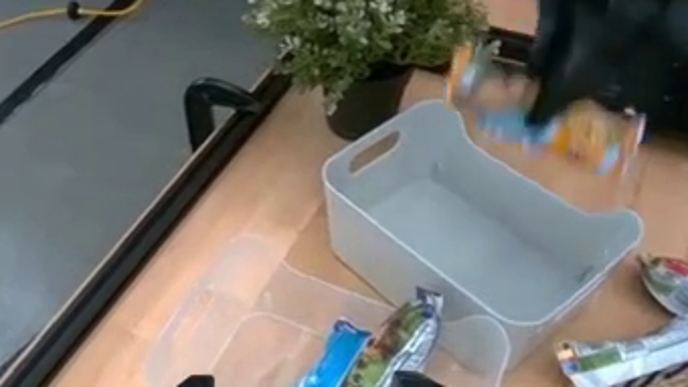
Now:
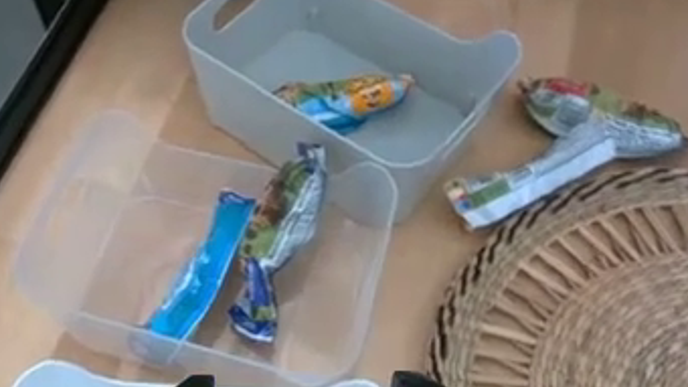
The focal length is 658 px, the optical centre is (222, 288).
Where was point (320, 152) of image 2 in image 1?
[439, 300]
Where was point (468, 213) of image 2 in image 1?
[575, 376]
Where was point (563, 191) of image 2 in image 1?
[671, 368]
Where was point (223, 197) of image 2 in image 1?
[339, 325]
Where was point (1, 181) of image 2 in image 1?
[136, 278]
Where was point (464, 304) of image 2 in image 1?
out of view
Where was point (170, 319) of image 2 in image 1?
out of view
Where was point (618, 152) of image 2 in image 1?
out of view
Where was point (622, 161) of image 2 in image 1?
out of view
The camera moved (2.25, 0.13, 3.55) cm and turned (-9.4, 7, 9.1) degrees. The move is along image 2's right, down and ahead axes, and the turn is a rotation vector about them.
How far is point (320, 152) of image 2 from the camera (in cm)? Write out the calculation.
In image 1: (439, 300)
Lens distortion: small
With the camera's turn undone = (439, 300) rotated by (9.4, -7, -9.1) degrees = (346, 165)
Disparity in x = 346 - 320 = 26 px
Pixels from centre = 346 - 222 = 124 px
Depth = (focal length * move right - pixels from centre * move ahead) / disparity = (658 * 2.25 - 124 * 3.55) / 26 = (1480.5 - 440.2) / 26 = 1040.3 / 26 = 40.0 cm
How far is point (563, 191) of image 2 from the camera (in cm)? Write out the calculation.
In image 1: (671, 368)
Lens distortion: small
With the camera's turn undone = (671, 368) rotated by (9.4, -7, -9.1) degrees = (561, 197)
Disparity in y = 197 - 191 = 6 px, too small to triangulate
Depth ≈ 45.3 cm
